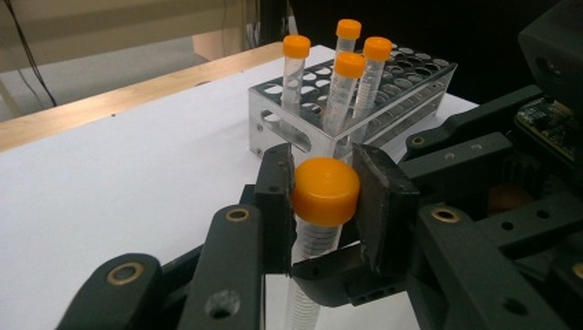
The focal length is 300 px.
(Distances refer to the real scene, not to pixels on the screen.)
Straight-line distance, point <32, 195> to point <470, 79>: 107.4 cm.
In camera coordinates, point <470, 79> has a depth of 92.6 cm.
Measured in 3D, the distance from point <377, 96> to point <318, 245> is 21.8 cm.
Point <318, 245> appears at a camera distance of 9.8 cm.
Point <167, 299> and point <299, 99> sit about 22.0 cm from each other.
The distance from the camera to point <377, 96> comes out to 28.3 cm.
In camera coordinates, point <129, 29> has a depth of 134.2 cm.
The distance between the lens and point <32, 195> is 25.6 cm.
